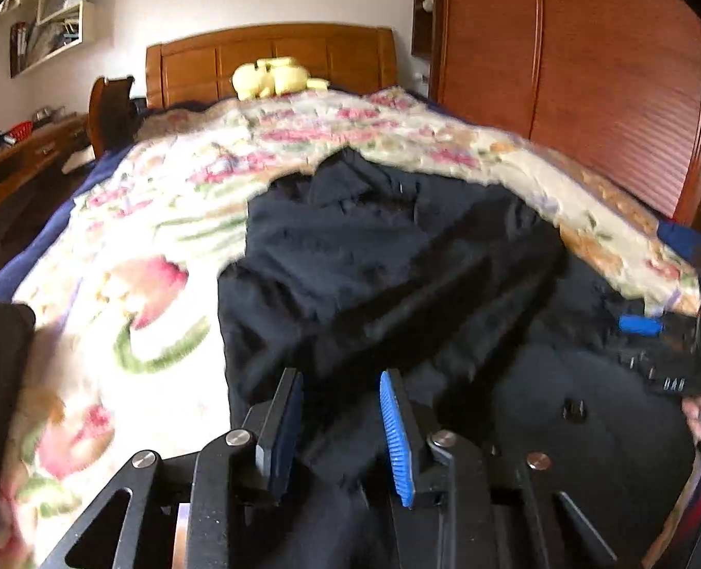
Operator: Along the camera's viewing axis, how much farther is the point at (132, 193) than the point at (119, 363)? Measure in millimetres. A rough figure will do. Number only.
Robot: 332
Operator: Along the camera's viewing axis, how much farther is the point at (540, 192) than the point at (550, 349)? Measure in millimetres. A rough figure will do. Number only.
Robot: 347
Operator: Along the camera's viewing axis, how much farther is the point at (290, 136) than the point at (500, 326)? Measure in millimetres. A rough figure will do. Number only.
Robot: 578
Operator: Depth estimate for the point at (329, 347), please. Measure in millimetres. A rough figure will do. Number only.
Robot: 206
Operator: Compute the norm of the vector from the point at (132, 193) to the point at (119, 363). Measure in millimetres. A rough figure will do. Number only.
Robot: 503
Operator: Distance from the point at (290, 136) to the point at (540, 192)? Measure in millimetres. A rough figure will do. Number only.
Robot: 659
